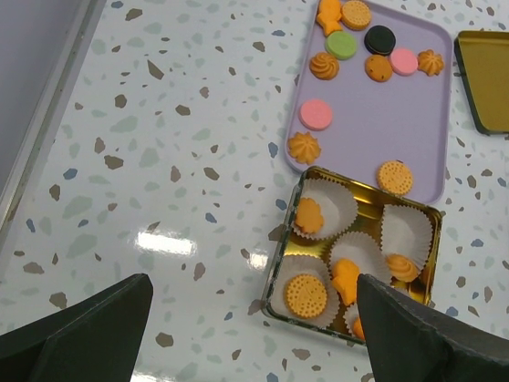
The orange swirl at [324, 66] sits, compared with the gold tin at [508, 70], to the left in the photo.
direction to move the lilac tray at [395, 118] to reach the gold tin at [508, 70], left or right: right
